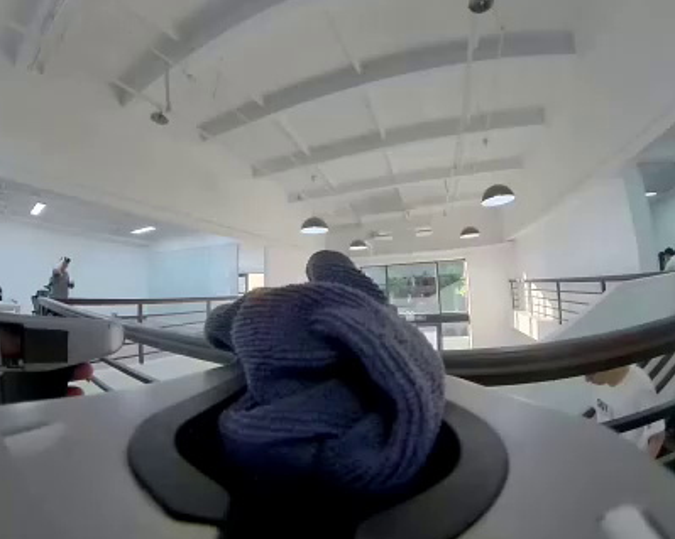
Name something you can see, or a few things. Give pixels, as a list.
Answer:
- rail (594, 350)

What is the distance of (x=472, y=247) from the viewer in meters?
5.514

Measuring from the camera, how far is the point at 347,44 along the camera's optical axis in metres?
1.880

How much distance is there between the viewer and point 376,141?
3413 millimetres

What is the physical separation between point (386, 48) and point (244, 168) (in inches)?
119.55

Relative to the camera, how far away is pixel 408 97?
2.613 metres

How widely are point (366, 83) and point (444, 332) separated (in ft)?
18.118

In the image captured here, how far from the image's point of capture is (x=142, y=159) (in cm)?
239.9

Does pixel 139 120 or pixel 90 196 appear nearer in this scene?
pixel 90 196

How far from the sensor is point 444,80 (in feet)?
7.601

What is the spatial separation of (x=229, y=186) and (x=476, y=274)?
17.780 ft

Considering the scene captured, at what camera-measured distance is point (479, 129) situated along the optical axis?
2.942m

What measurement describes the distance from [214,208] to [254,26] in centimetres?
265.4

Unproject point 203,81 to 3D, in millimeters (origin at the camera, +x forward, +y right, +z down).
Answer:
(2123, -1432, -2009)

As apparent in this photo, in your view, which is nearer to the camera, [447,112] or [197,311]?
[447,112]

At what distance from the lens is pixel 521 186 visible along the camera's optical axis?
395.1 centimetres

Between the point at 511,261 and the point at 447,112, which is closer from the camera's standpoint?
the point at 447,112

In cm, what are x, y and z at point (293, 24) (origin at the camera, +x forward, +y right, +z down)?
(161.4, -35.2, -209.9)
